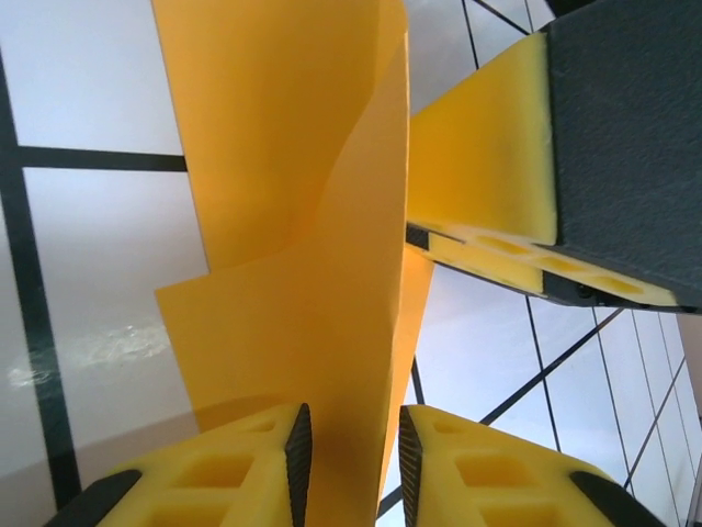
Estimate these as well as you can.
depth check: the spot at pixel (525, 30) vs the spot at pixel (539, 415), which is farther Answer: spot at pixel (525, 30)
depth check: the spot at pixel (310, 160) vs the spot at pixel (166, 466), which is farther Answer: spot at pixel (310, 160)
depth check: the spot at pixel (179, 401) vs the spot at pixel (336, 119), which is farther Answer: spot at pixel (336, 119)
